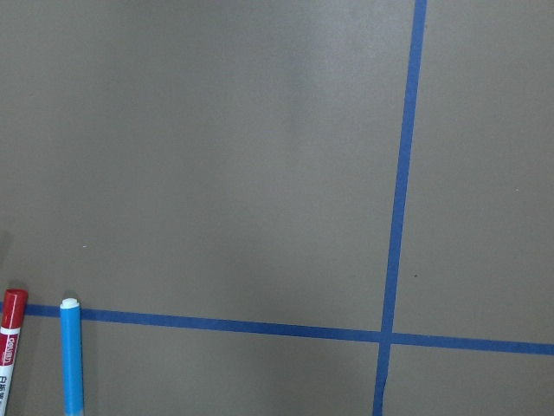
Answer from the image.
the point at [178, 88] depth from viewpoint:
343 mm
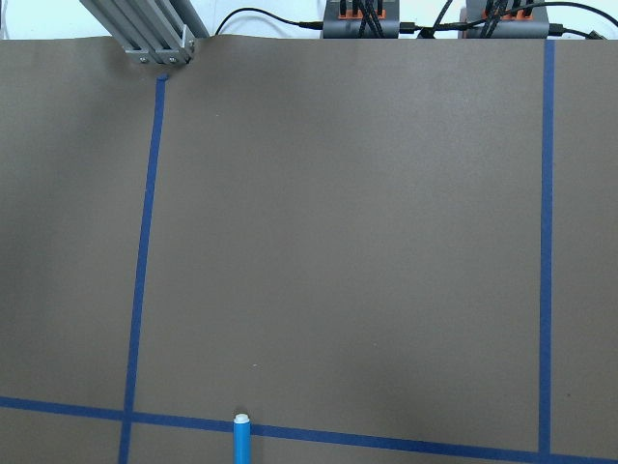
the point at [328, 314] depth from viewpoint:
435 mm
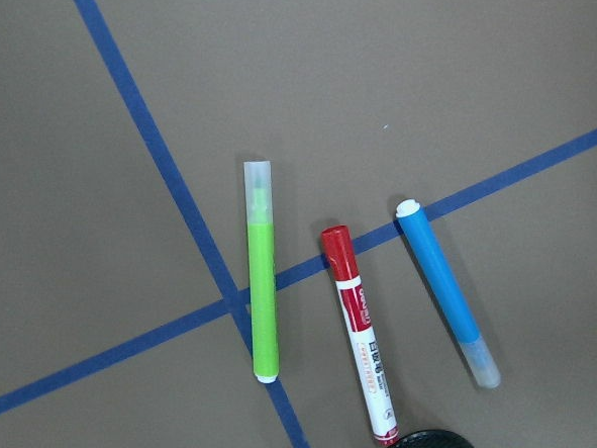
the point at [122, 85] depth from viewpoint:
257 mm
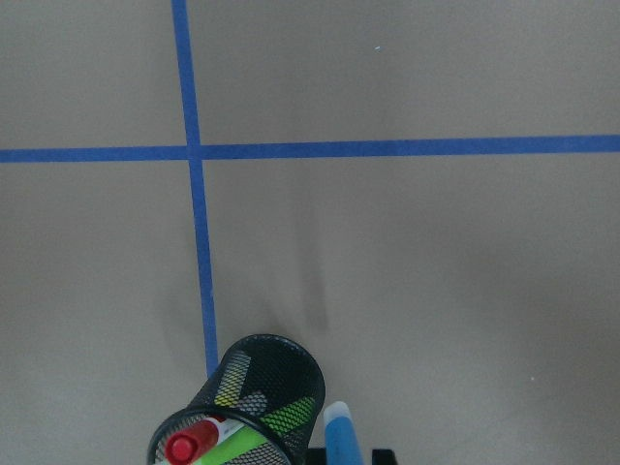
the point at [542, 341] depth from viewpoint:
287 mm
